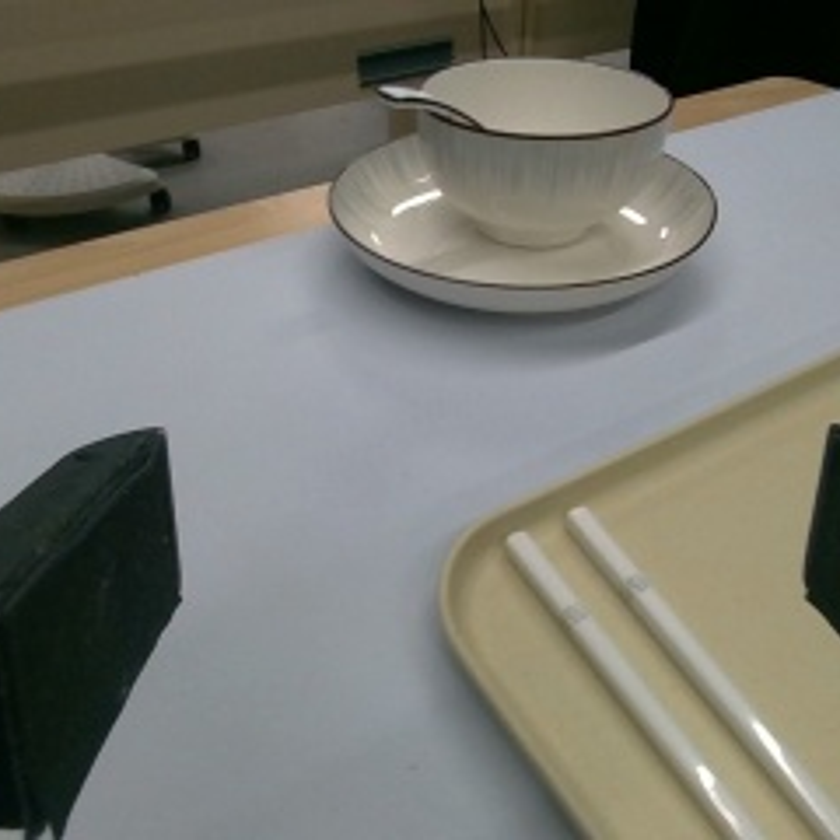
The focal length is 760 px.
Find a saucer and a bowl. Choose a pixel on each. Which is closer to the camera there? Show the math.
Saucer: pixel (411, 236), depth: about 37.4 cm
Bowl: pixel (537, 169), depth: about 30.8 cm
Comparison: 30.8 < 37.4
Answer: bowl
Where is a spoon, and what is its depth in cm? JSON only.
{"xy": [400, 96], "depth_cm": 29.7}
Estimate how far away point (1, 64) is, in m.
1.126
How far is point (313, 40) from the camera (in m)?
1.336
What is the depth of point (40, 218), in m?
1.890
